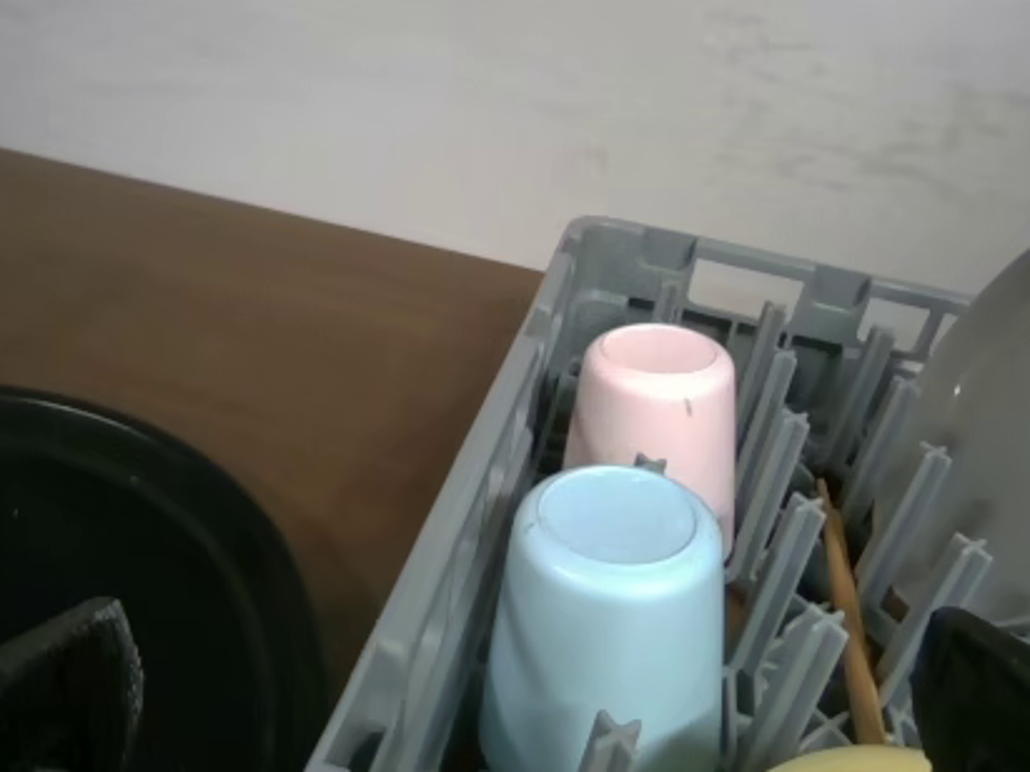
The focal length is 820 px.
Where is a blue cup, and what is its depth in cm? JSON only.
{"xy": [602, 625], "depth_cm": 21.0}
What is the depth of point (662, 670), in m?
0.214
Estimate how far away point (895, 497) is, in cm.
37.3
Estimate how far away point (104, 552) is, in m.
0.323
